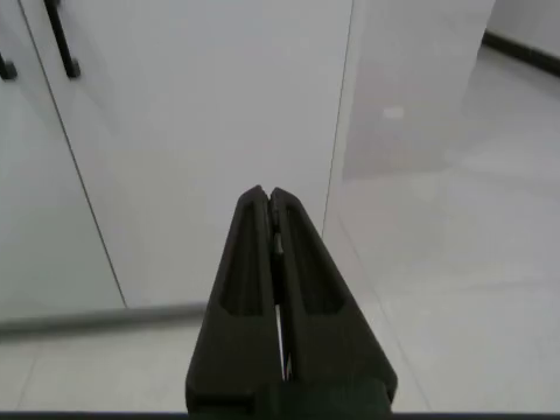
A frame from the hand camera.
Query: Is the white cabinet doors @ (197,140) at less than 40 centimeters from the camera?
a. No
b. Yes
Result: a
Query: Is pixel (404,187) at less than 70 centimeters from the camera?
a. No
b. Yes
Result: a
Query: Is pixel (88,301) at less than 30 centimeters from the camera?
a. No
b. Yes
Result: a
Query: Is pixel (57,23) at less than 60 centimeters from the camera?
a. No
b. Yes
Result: b
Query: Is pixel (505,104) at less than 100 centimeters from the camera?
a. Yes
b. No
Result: b
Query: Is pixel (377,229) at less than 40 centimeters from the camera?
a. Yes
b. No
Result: b
